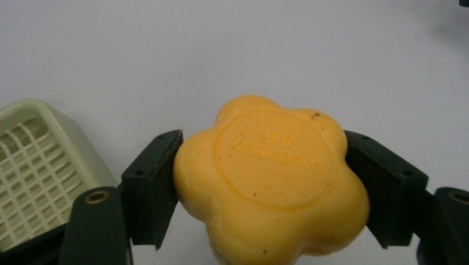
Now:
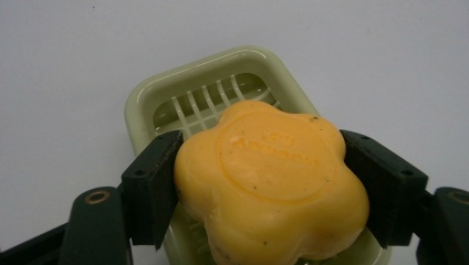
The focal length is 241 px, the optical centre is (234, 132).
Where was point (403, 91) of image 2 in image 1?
[175, 99]
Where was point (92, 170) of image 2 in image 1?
out of view
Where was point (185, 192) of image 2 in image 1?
on the gripper
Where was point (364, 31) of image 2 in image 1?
[150, 58]
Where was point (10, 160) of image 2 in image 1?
out of view
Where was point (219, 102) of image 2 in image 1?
[14, 148]
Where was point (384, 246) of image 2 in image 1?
on the gripper
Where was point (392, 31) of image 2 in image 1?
[172, 53]
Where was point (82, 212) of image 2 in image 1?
on the gripper
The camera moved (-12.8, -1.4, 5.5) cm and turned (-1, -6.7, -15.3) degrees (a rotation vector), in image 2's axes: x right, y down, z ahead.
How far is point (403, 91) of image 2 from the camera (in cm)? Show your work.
Same point in image 1: (175, 99)
Lens distortion: small
Corrected for the turn = (175, 99) rotated by (1, 6.7, 15.3) degrees = (215, 85)
Disparity in x = 215 − 403 = -188 px
Pixels from centre = 215 − 234 = -19 px
Depth = (focal length × move right − pixels from centre × move ahead) ÷ disparity = (241 × (-12.8) − (-19) × 5.5) ÷ (-188) = (-3084.8 − (-104.5)) ÷ (-188) = -2980.3 ÷ (-188) = 15.9 cm
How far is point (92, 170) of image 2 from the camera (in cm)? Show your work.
Same point in image 1: out of view, so can't triangulate
Depth ≈ 13.7 cm
